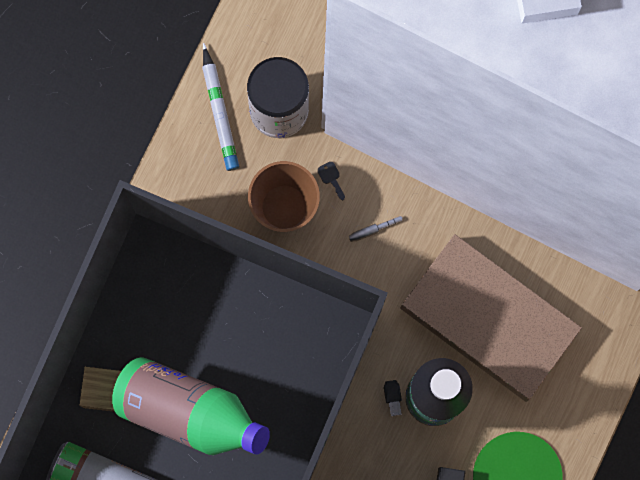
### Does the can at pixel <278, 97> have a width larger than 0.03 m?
Yep.

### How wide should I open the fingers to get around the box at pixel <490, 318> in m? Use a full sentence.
The box at pixel <490, 318> has a width of 0.10 m.

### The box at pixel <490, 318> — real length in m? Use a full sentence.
The longest measurement of the box at pixel <490, 318> is around 0.17 m.

